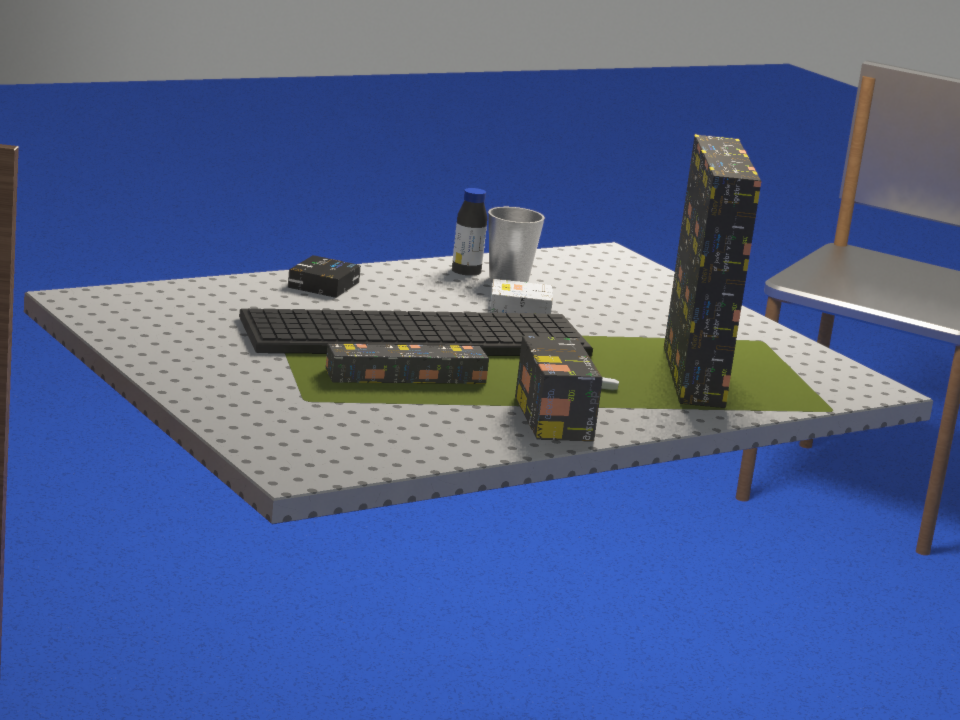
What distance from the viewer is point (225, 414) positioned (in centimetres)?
233.5

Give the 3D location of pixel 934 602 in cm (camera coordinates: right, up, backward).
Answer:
(84.1, -44.9, -384.7)

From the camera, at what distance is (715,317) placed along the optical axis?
2489mm

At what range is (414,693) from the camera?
10.861 feet

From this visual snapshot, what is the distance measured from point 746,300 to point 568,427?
10.533 ft

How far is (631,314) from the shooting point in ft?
9.32

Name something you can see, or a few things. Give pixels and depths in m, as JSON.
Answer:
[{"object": "box", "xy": [558, 388], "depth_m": 2.346}]

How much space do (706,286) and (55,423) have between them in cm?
207.1

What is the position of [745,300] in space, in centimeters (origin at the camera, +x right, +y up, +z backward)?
(70.4, 15.8, -550.8)

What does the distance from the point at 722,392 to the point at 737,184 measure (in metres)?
0.26

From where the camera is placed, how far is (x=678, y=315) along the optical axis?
261.0 cm

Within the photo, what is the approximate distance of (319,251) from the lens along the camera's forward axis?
5.51 metres

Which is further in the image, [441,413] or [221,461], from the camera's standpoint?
[441,413]

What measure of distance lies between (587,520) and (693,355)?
1.56m

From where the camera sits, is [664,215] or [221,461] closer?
[221,461]

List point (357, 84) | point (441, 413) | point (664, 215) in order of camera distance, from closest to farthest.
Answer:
point (441, 413) < point (664, 215) < point (357, 84)

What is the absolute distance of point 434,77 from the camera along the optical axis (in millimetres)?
7743

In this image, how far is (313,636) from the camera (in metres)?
3.46
